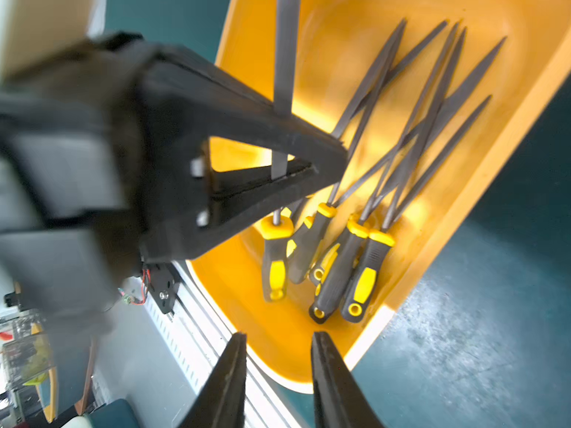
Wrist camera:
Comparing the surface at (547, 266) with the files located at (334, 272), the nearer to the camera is the surface at (547, 266).
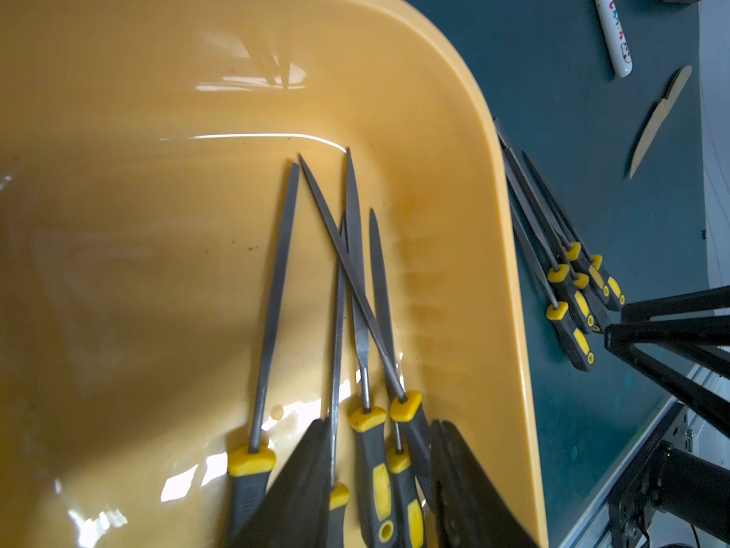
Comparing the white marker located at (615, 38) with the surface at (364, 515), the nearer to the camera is the surface at (364, 515).
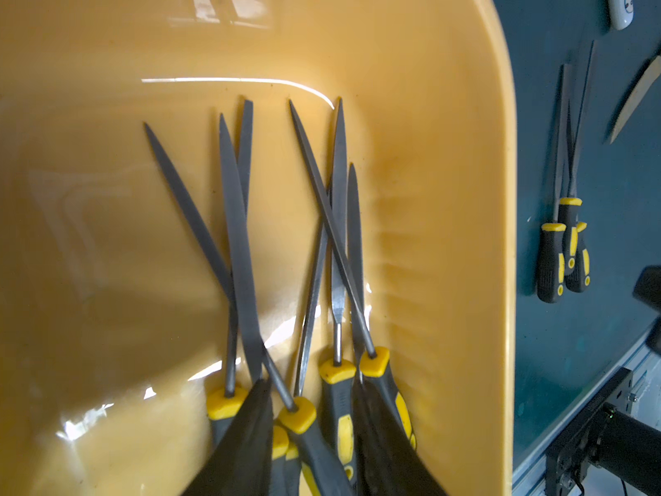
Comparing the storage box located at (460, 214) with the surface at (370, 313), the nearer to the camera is the storage box located at (460, 214).
